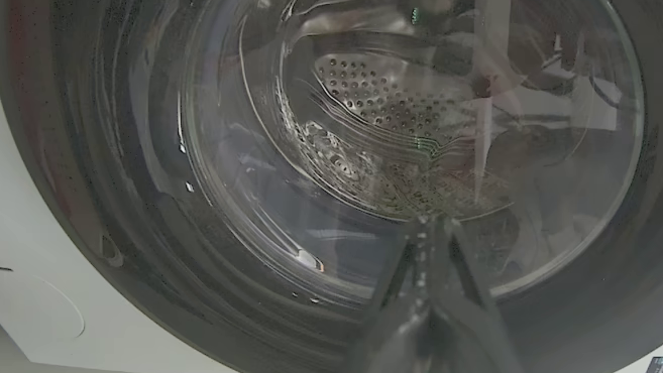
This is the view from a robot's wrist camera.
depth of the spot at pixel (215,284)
Its depth is about 40.7 centimeters.
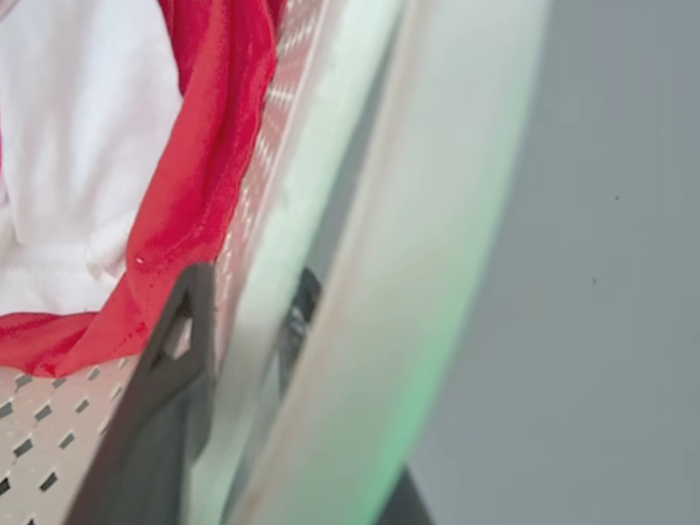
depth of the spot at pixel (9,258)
Its depth is about 19.8 centimeters.
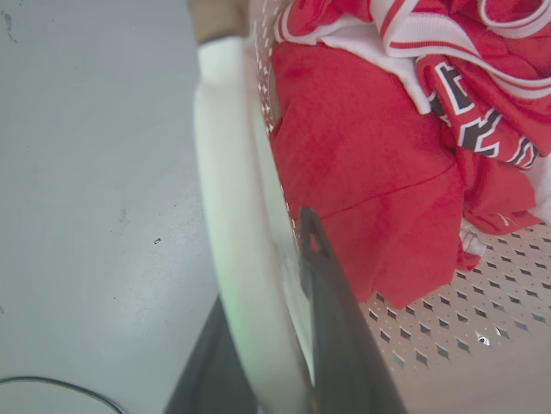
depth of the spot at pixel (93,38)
Its depth is about 36.9 centimeters.
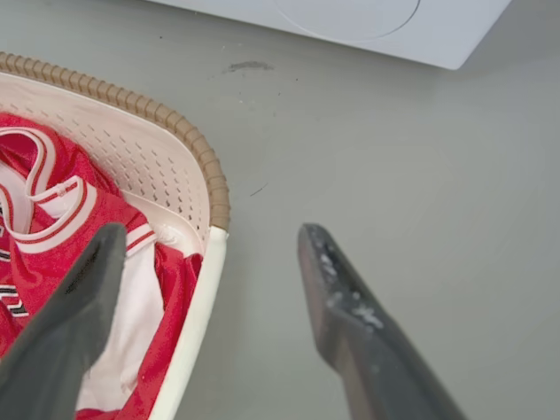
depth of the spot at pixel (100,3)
Its depth is about 45.7 centimeters.
